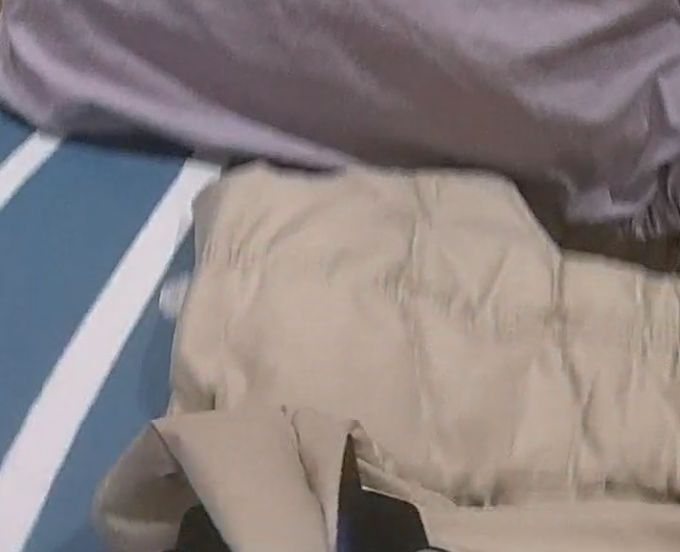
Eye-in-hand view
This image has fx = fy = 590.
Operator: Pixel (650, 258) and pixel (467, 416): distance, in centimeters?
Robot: 31.1 centimeters.
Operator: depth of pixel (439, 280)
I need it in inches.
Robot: 12.6 inches.
